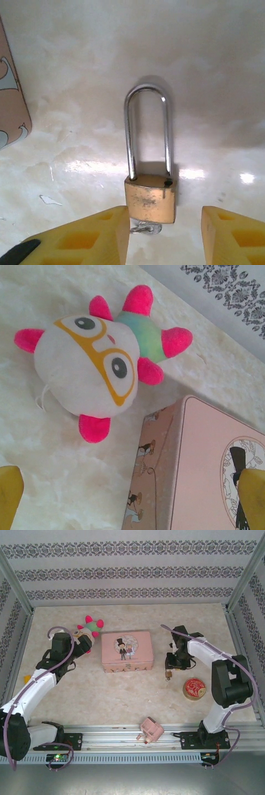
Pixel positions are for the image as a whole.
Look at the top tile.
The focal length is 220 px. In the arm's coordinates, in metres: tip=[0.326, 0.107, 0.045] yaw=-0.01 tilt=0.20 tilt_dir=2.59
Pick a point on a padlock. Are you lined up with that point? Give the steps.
Padlock: pixel (150, 199)
Where the gripper would land: (174, 180)
Gap right in the image: about -0.013 m
Gap up in the image: about -0.009 m
Image right, in the arm's axes = (cos(yaw), sin(yaw)) = (cos(-0.01), sin(-0.01)) = (1.000, -0.010)
Image up, in the arm's axes = (-sin(yaw), cos(yaw)) = (0.010, 1.000)
Move = gap right * image right + gap up * image up = -0.013 * (1.000, -0.010) + (-0.009) * (0.010, 1.000) = (-0.013, -0.009) m
Goal = tip + move = (0.326, 0.107) + (-0.013, -0.009) = (0.313, 0.098) m
Distance to move = sqrt((-0.013)^2 + (-0.009)^2) = 0.016 m
Lined up (within 0.02 m)? 0.016 < 0.02, so yes
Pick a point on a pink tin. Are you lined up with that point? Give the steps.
Pink tin: pixel (4, 82)
Where the gripper would land: (174, 180)
Gap right in the image: about -0.091 m
Gap up in the image: about 0.053 m
Image right, in the arm's axes = (cos(yaw), sin(yaw)) = (cos(-0.01), sin(-0.01)) = (1.000, -0.010)
Image up, in the arm's axes = (-sin(yaw), cos(yaw)) = (0.010, 1.000)
Move = gap right * image right + gap up * image up = -0.091 * (1.000, -0.010) + 0.053 * (0.010, 1.000) = (-0.090, 0.054) m
Goal = tip + move = (0.326, 0.107) + (-0.090, 0.054) = (0.236, 0.161) m
Distance to move = sqrt((-0.090)^2 + 0.054^2) = 0.105 m
Lined up (within 0.02 m)? 0.105 >= 0.02, so no
